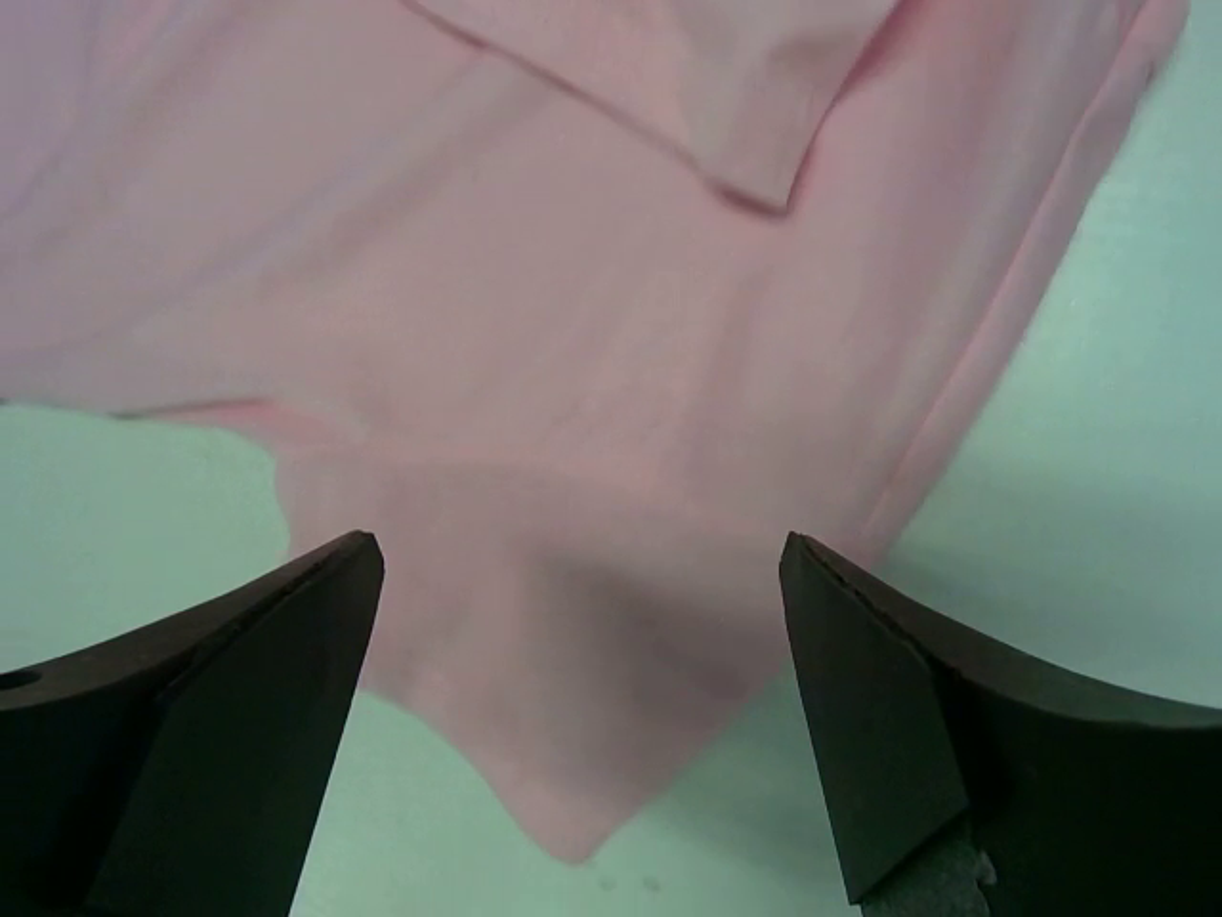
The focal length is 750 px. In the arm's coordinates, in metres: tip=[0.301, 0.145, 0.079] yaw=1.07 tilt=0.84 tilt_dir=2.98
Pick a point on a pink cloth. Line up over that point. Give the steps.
Pink cloth: pixel (510, 266)
Spot straight below the gripper: (669, 505)
Error right in the image ≈ -0.047 m
Error up in the image ≈ 0.068 m
Image right, in the arm's axes = (cos(yaw), sin(yaw)) = (cos(1.07), sin(1.07)) = (0.480, 0.877)
Image up, in the arm's axes = (-sin(yaw), cos(yaw)) = (-0.877, 0.480)
Move = error right · image right + error up · image up = -0.047 · (0.480, 0.877) + 0.068 · (-0.877, 0.480) = (-0.082, -0.009) m
Goal = tip + move = (0.301, 0.145) + (-0.082, -0.009) = (0.219, 0.136) m
Length of the move = √((-0.082)² + (-0.009)²) = 0.082 m
Lined up already (within 0.02 m)? 0.082 ≥ 0.02, so no
